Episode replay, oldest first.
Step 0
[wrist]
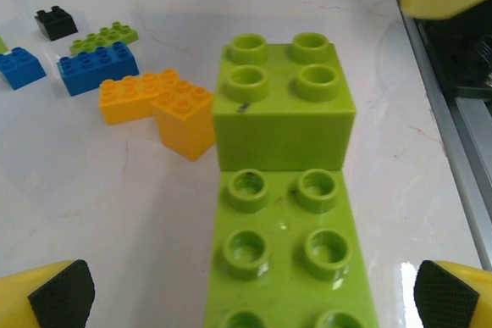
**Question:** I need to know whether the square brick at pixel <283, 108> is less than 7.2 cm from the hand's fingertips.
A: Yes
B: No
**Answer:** A: Yes

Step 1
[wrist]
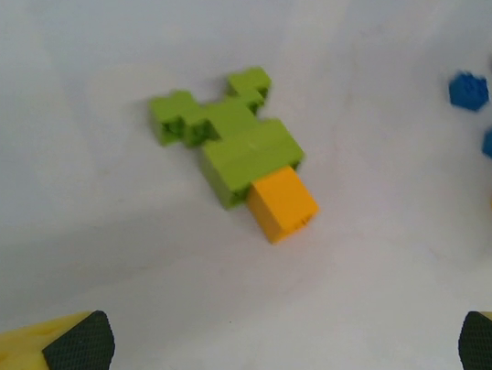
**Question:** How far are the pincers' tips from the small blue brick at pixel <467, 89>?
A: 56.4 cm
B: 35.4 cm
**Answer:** B: 35.4 cm

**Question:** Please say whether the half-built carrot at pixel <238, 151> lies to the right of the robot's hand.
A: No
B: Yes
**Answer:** A: No

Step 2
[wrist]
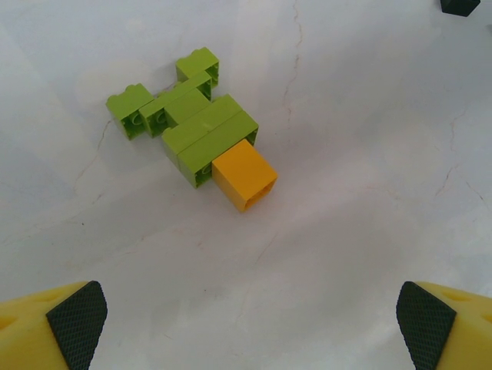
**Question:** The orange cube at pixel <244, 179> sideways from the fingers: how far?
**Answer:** 0.4 cm left

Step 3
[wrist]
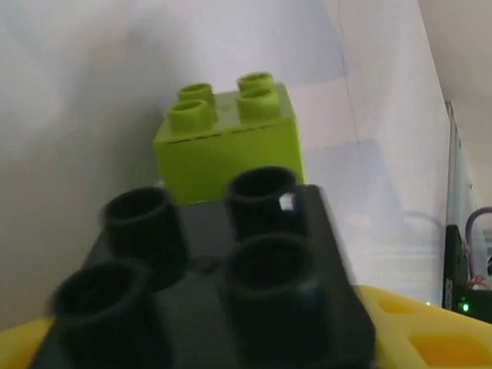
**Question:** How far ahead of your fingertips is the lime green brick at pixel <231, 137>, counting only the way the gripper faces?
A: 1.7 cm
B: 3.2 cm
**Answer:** A: 1.7 cm

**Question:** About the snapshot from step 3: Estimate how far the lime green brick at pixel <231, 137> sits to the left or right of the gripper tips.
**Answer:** 0.5 cm left

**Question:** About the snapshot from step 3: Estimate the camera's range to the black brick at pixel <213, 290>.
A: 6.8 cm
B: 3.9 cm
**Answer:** A: 6.8 cm

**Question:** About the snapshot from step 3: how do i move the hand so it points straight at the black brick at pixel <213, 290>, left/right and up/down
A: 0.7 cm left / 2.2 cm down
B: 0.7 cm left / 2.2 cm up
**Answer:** B: 0.7 cm left / 2.2 cm up

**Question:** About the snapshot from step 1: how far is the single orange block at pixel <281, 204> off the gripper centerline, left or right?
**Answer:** 0.1 cm left

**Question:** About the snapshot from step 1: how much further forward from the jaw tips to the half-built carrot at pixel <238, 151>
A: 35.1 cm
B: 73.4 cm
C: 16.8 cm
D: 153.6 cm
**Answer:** C: 16.8 cm

